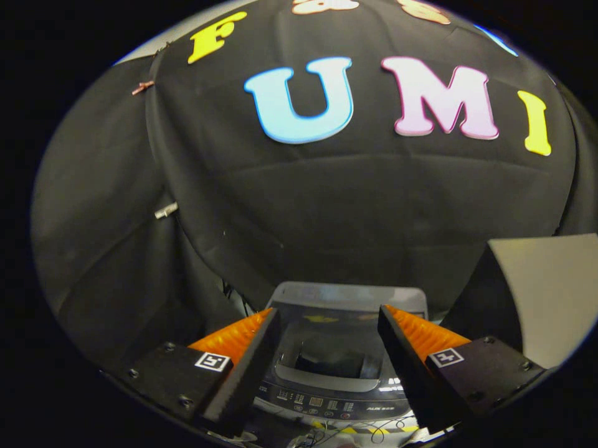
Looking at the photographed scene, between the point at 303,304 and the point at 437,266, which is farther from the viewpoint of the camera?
the point at 437,266

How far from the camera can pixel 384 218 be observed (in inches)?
24.17

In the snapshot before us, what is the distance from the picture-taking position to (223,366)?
64 millimetres

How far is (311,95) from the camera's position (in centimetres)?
46.7

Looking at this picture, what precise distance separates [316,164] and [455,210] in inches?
18.78

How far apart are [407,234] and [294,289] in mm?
432

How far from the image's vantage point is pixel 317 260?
2.574ft

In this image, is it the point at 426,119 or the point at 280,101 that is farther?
the point at 280,101

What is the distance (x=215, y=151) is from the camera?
2.070 feet

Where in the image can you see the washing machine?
[336, 361]

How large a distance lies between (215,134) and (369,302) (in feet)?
2.388

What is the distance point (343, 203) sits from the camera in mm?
628

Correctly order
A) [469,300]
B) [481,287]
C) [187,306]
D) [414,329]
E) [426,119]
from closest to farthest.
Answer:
1. [414,329]
2. [481,287]
3. [469,300]
4. [426,119]
5. [187,306]

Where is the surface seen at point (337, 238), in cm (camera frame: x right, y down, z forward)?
(13.3, 5.6, 70.3)

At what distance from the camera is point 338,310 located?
1.300ft

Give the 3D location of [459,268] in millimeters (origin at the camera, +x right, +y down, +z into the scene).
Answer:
(637, 203, 616)

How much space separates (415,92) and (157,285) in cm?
119.6

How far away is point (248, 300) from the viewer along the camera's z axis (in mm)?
1078
